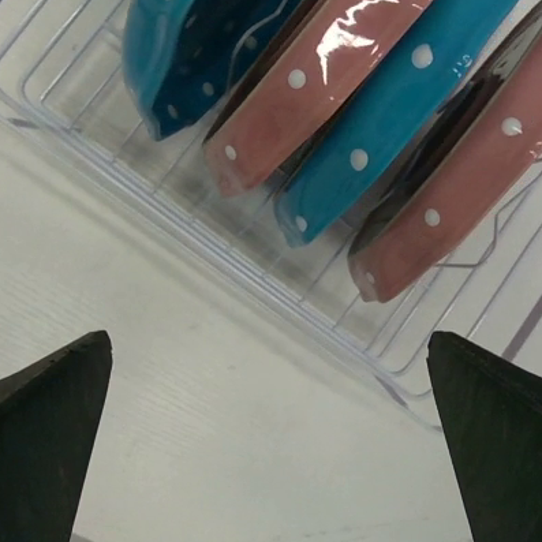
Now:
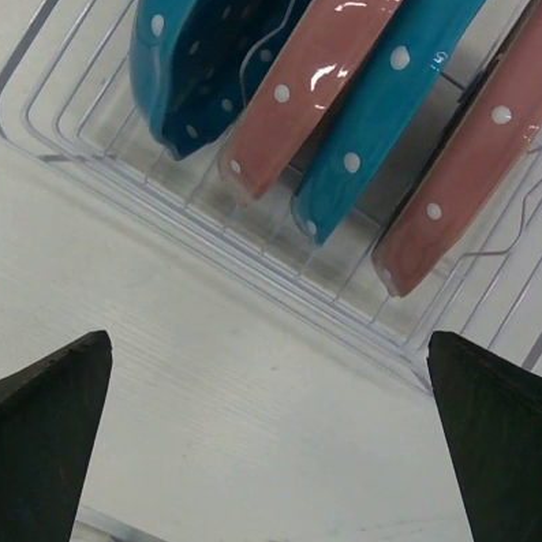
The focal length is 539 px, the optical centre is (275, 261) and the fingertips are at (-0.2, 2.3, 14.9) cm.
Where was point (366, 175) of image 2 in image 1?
[372, 174]
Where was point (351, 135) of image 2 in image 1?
[360, 132]
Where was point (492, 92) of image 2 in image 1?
[503, 102]
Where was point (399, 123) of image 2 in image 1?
[413, 124]
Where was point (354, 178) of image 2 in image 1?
[358, 176]
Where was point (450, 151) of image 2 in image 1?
[454, 158]
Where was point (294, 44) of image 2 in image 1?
[315, 28]
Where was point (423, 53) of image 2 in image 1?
[447, 55]
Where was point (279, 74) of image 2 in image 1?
[295, 58]
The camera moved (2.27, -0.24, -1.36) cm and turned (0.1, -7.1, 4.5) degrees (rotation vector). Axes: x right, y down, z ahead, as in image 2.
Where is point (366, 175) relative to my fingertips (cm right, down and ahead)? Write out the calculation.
In image 1: (372, 174)
Lens distortion: small
Without the rotation = (372, 174) rotated by (-0.1, 7.1, -4.5) degrees = (435, 162)
Shift in x = 435 - 366 = 69 px
Pixels from centre = 435 - 275 = 160 px
Depth = (focal length · move right - pixels from centre · move ahead) / shift = (539 · 2.27 - 160 · (-1.36)) / 69 = (1223.53 - (-217.6)) / 69 = 1441.13 / 69 = 20.9 cm
Right of the camera = (x - centre x) · depth / focal length = (366 - 275) · 20.9 / 539 = 3.5 cm
Down from the camera = (y - centre y) · depth / focal length = (175 - 261) · 20.9 / 539 = -3.3 cm
From the fingertips = (right, down, depth) - fingertips = (3.5, -3.3, 20.9) - (-0.2, 2.3, 14.9) = (3.7, -5.6, 6.0) cm
Would closing now pinch that exact spot? no
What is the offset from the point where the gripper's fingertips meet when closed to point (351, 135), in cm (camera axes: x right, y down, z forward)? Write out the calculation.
In image 1: (360, 132)
Lens distortion: small
Without the rotation = (360, 132) rotated by (-0.1, 7.1, -4.5) degrees = (419, 120)
Shift in x = 419 - 351 = 68 px
Pixels from centre = 419 - 275 = 144 px
Depth = (focal length · move right - pixels from centre · move ahead) / shift = (539 · 2.27 - 144 · (-1.36)) / 68 = (1223.53 - (-195.84)) / 68 = 1419.37 / 68 = 20.9 cm
Right of the camera = (x - centre x) · depth / focal length = (351 - 275) · 20.9 / 539 = 2.9 cm
Down from the camera = (y - centre y) · depth / focal length = (135 - 261) · 20.9 / 539 = -4.9 cm
From the fingertips = (right, down, depth) - fingertips = (2.9, -4.9, 20.9) - (-0.2, 2.3, 14.9) = (3.1, -7.2, 6.0) cm
Would closing now pinch that exact spot? no
